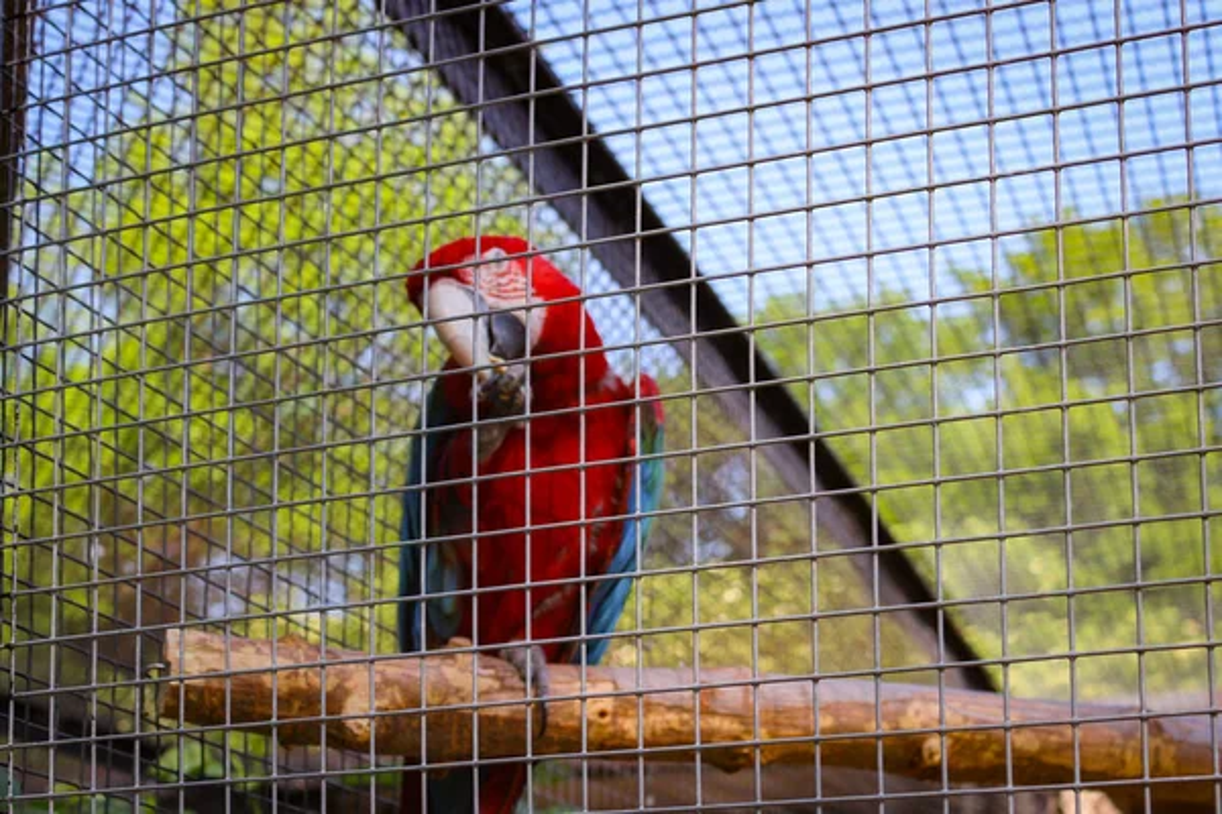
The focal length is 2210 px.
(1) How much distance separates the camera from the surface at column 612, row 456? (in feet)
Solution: 8.1 feet
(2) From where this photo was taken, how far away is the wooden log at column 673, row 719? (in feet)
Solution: 6.9 feet
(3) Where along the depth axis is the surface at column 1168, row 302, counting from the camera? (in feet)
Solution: 8.7 feet
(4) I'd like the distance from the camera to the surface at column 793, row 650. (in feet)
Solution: 9.1 feet
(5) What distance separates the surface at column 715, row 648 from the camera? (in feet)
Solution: 9.2 feet
